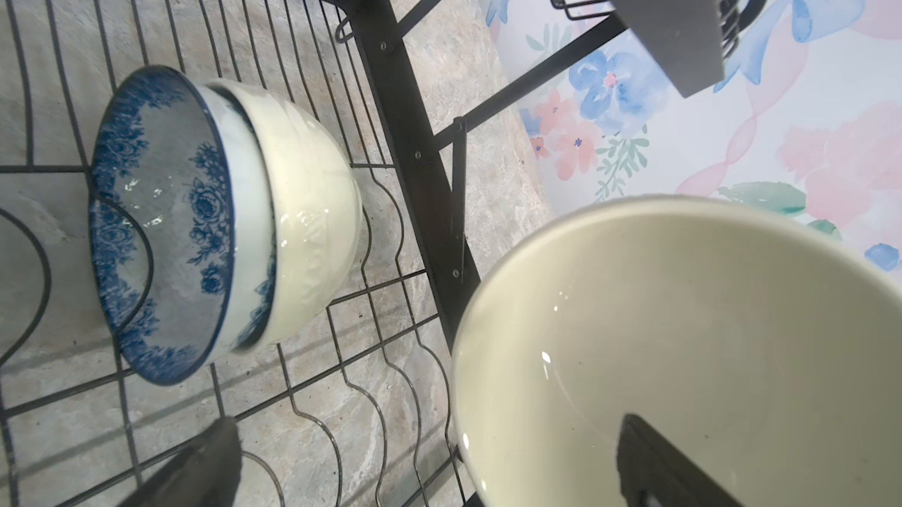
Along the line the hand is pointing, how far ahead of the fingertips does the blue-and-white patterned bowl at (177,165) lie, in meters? About 0.121 meters
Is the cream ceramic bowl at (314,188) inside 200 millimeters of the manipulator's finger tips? Yes
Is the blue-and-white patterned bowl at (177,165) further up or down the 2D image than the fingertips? Up
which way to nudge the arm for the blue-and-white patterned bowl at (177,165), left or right Left
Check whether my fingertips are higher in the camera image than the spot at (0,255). No
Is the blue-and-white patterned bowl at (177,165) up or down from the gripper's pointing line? Up
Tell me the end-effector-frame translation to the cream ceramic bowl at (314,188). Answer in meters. Left: 0.043 meters, up: 0.030 meters, forward: 0.076 meters
